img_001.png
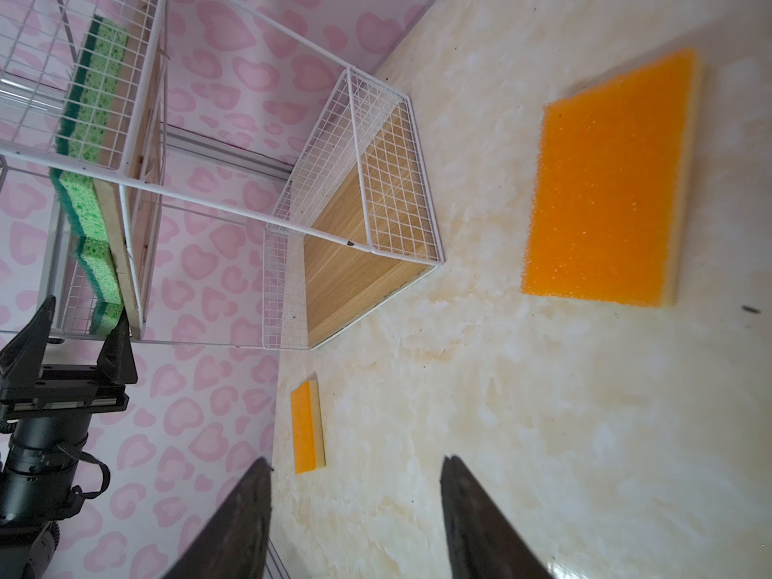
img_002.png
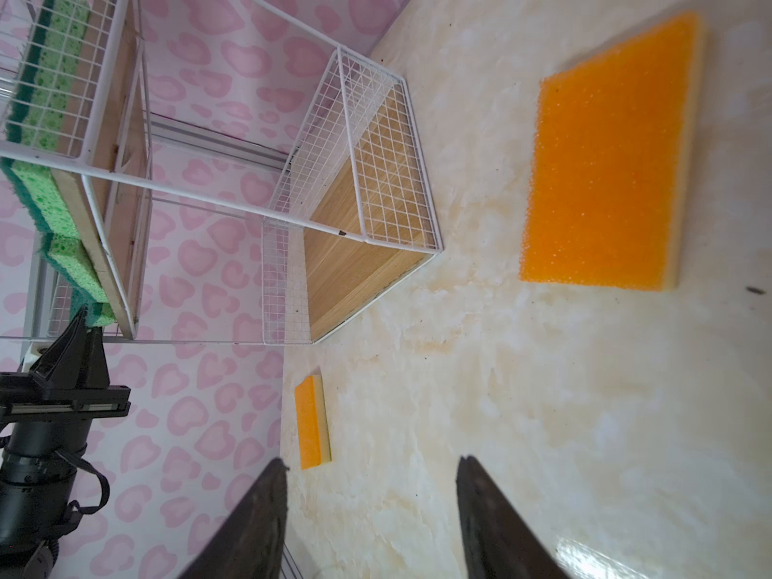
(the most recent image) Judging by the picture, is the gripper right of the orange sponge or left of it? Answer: left
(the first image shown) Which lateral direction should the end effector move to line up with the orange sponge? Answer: right
